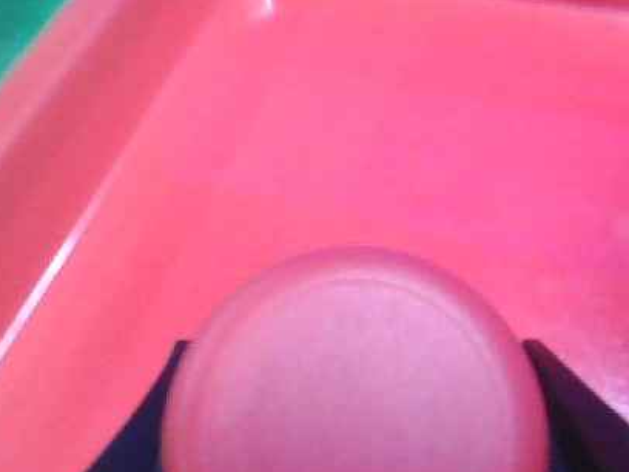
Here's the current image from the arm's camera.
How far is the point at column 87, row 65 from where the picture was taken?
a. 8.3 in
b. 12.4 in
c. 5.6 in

a

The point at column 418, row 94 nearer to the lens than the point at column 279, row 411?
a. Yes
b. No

b

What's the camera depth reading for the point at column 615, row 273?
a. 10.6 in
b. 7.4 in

b

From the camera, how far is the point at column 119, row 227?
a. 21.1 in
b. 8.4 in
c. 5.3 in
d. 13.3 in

b

